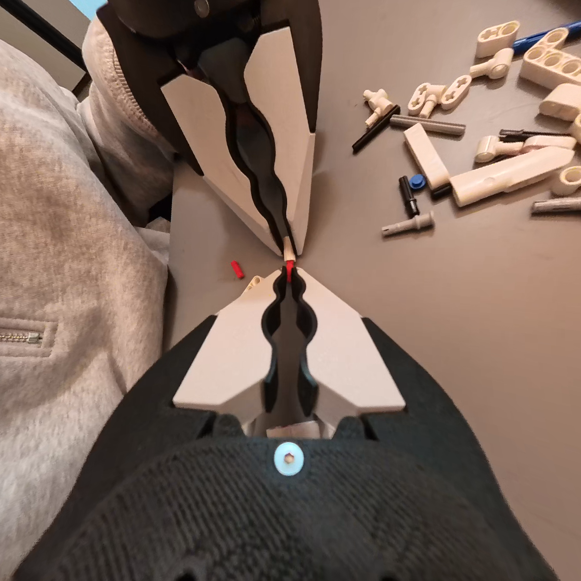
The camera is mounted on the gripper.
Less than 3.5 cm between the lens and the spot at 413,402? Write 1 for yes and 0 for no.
0
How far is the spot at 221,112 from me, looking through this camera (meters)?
Approx. 0.118 m
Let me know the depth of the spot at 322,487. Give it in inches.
Approx. 1.8 in
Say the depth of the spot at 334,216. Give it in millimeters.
Approx. 151 mm
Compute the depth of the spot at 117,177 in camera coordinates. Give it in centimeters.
Approx. 28.3 cm
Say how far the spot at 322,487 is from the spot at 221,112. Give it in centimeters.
Approx. 14.8 cm
